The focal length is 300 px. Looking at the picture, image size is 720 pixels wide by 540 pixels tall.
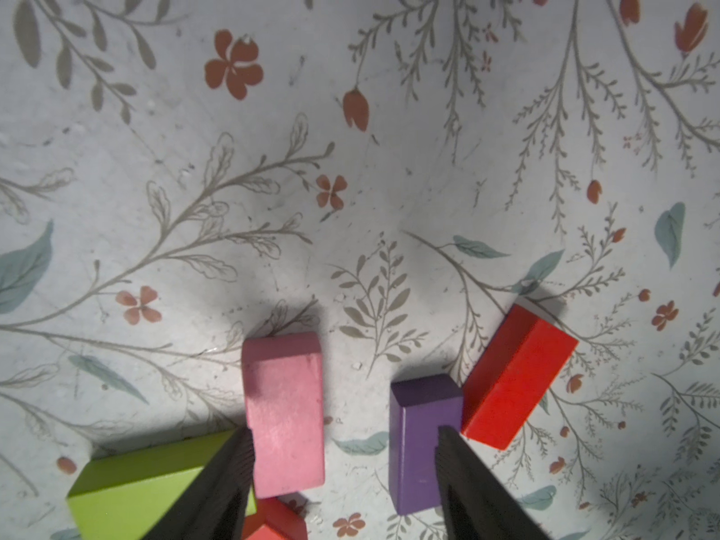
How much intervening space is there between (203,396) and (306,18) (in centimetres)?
12.7

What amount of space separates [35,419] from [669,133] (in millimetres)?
272

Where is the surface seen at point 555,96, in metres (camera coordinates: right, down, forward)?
(0.074, -0.062, 0.119)

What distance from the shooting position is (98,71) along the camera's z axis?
0.258 feet

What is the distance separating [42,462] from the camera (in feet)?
0.34

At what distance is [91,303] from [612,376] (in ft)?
0.82

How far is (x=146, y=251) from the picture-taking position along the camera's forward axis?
9.4 cm

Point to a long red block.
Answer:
(518,378)

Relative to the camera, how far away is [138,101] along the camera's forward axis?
83 mm

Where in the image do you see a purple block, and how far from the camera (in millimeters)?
(420,439), 132 millimeters

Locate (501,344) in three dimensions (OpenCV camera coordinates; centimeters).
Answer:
(6.3, 3.1, 14.1)

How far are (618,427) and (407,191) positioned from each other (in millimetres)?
200

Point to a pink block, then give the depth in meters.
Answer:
(284, 416), 0.108 meters

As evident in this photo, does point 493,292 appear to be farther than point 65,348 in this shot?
Yes

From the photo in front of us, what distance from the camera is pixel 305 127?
0.319ft

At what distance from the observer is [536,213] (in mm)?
132

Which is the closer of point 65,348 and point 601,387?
point 65,348

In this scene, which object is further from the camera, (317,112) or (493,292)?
(493,292)

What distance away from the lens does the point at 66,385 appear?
9.9cm

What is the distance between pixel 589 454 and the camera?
0.20 metres
